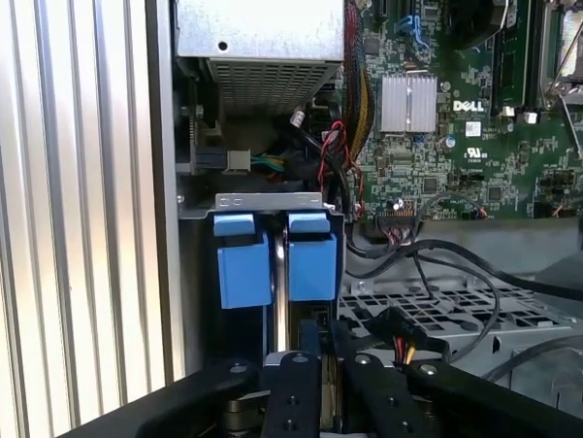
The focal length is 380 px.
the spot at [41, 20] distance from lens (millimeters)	283
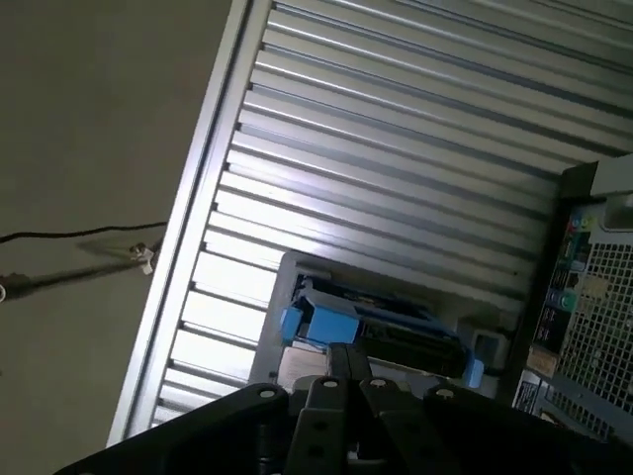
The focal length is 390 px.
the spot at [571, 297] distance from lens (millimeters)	328
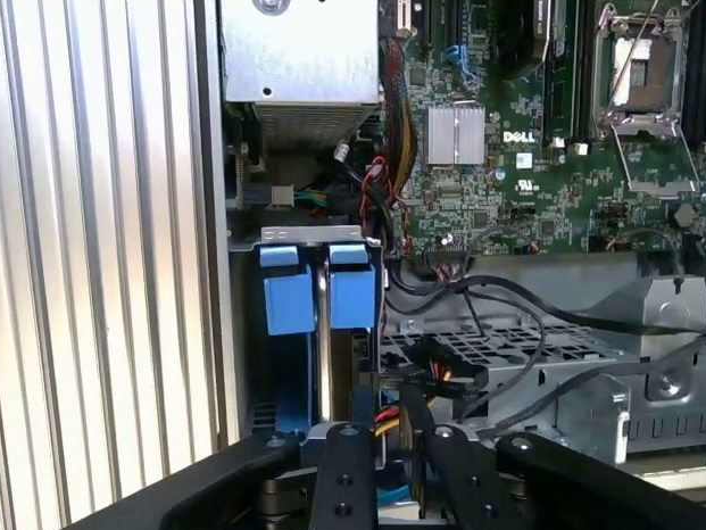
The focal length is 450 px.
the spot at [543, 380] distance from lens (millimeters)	292
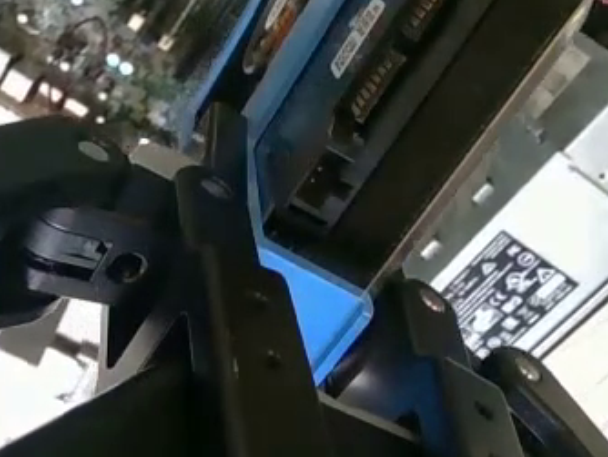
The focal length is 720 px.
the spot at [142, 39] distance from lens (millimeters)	419
